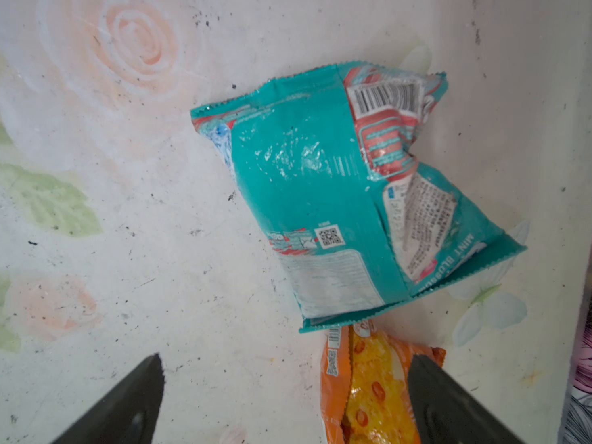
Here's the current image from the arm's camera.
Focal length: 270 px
**Question:** The teal-white packet at (346, 195), left or right of the fingertips, and how much? Roughly is fine. Say it as you would aloud.
**Answer:** Right twenty-eight millimetres

**Question:** In the wrist view, how should the gripper be shifted to sit in line with the orange packet at (368, 386)? Roughly is fine. Say it as you would aloud.
**Answer:** Right fifty-two millimetres, down seventy-five millimetres

**Question:** Tell me the distance from the viewpoint to the orange packet at (368, 386). Roughly is fine. Say it as you would aloud.
**Answer:** One hundred sixty-seven millimetres

**Question:** wrist cam: the teal-white packet at (346, 195) above or below the jaws' center line, how far
Roughly is fine. Say it as you would aloud.
**Answer:** Up forty-two millimetres

